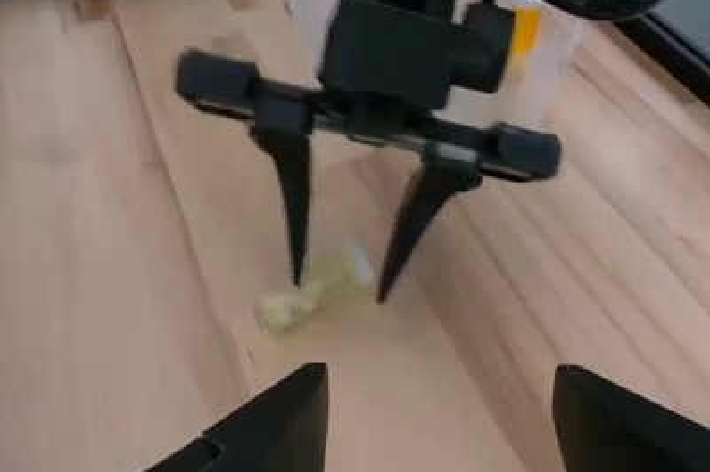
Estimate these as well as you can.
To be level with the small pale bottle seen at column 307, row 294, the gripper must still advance 21 centimetres.
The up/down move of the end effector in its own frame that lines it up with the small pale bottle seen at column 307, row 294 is 6 centimetres down.
